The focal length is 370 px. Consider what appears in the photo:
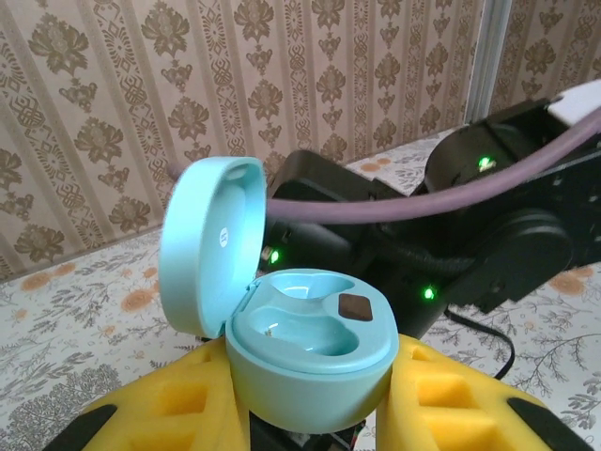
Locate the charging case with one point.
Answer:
[310, 352]

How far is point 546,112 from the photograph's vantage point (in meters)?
0.170

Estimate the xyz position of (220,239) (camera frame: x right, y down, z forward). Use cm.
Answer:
(-2.2, 0.3, 9.8)

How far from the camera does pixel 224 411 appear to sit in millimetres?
62

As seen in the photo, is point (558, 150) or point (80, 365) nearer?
point (558, 150)

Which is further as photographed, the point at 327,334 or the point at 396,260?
the point at 396,260

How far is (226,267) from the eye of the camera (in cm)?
10.1

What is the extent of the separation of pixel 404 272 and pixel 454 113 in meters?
0.885

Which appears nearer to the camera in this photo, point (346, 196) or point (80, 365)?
point (346, 196)

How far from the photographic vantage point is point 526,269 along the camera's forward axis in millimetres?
152

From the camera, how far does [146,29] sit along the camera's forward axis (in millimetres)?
526

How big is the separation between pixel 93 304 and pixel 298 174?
45.3 cm

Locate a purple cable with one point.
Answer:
(451,193)

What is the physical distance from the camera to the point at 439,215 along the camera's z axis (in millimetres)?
169

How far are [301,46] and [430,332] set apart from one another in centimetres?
52.2

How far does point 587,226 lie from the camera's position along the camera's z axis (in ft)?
0.500

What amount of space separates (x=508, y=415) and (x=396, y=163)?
0.742 meters

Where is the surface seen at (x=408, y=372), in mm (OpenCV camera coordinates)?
(20, 28, 70)

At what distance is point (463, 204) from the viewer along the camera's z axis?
0.444 feet
